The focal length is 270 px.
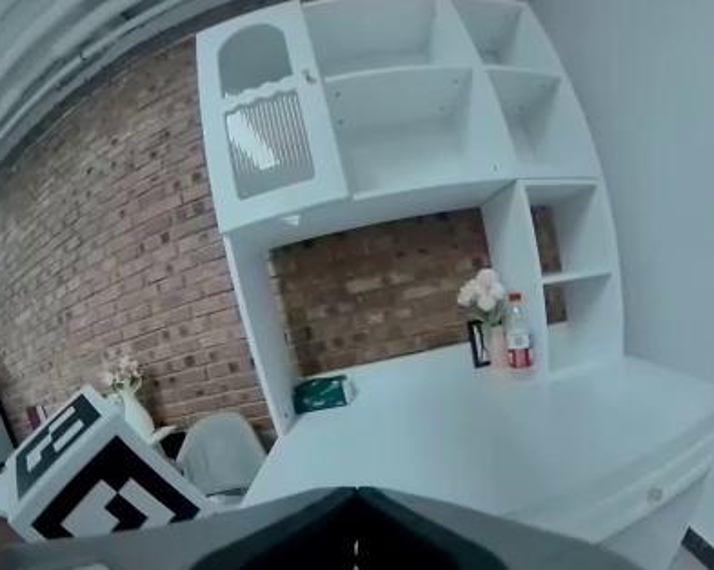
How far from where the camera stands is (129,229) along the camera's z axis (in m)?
0.945

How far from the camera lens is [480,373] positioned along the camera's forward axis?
2.559 feet

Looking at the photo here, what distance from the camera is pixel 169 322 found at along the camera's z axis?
0.932 meters

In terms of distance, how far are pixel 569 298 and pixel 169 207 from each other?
1492 mm

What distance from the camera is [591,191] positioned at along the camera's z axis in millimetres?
666

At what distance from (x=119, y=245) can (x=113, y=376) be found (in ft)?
1.758

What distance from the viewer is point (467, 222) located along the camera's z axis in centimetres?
94.7

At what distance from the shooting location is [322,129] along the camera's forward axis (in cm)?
61.7

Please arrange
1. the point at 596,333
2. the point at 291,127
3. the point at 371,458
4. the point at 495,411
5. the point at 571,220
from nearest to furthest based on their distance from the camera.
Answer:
the point at 371,458 → the point at 495,411 → the point at 291,127 → the point at 596,333 → the point at 571,220

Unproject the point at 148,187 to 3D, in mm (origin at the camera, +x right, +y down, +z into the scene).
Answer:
(-822, -426, 951)

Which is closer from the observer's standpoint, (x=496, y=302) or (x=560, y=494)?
(x=560, y=494)

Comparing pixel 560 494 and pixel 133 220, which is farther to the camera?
pixel 133 220

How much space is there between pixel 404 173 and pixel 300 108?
0.387 metres

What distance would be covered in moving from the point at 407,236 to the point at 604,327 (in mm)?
694

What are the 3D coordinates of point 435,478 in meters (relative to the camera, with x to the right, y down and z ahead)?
(0.126, 0.299, 0.351)

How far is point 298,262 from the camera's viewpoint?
3.084ft

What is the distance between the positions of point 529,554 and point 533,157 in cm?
115.3

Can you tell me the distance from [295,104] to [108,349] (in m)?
1.190

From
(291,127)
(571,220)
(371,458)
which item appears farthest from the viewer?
(571,220)

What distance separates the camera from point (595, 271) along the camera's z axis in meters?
0.632

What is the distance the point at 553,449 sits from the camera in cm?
34.1

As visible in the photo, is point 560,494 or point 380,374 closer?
point 560,494

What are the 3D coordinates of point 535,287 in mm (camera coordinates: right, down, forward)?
(453, -9, 636)
